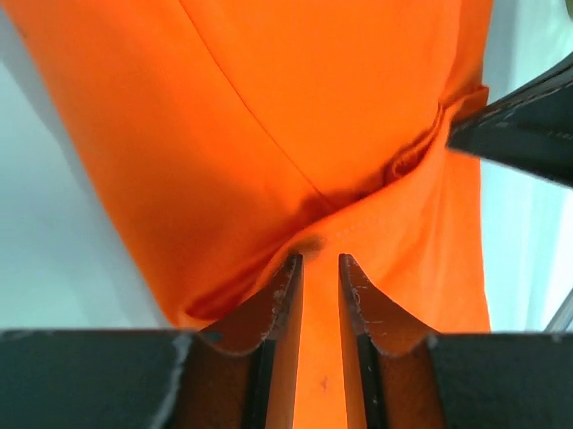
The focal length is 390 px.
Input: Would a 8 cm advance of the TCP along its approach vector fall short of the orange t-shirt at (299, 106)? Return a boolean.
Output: False
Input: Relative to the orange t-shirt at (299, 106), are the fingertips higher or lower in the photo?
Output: Lower
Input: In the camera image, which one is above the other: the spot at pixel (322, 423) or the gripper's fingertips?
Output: The gripper's fingertips
